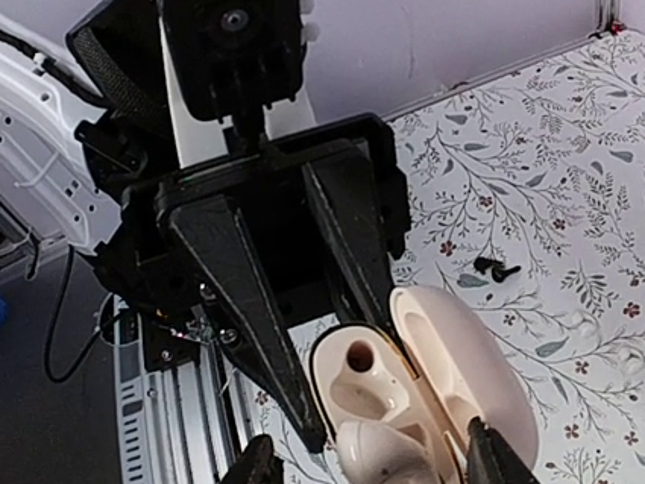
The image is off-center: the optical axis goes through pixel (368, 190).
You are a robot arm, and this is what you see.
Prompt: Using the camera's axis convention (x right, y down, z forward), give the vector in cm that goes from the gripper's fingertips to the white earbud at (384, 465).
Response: (0.2, 0.0, -0.4)

